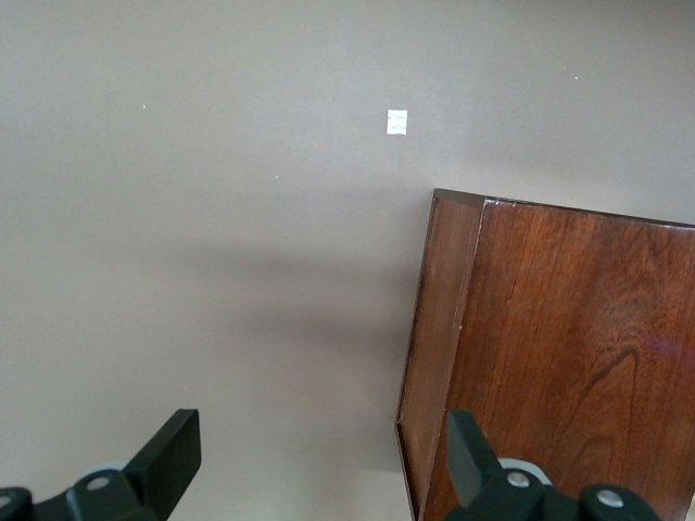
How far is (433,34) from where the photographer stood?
0.507 meters

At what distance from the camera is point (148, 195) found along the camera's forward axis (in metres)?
0.543

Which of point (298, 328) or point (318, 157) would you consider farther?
point (298, 328)

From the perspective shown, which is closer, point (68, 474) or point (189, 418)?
point (189, 418)

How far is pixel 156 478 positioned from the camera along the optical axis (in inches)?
4.66

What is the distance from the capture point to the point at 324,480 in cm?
63.4

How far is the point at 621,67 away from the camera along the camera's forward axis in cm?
51.8

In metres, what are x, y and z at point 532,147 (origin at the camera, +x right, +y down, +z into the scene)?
(0.233, -0.152, 0.537)

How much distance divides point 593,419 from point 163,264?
1.726ft

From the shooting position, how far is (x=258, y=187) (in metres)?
0.542

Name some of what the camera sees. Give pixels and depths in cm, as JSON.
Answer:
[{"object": "box", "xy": [565, 358], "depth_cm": 36.9}]

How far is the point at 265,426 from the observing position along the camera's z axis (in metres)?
0.613

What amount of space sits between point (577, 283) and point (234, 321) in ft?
1.387

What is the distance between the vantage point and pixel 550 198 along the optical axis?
1.807 ft

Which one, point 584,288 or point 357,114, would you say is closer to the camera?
point 584,288

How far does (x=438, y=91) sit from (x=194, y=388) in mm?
519

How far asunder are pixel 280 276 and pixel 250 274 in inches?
1.61

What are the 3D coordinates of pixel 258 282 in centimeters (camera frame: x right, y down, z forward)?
(-12.4, 2.4, 56.8)
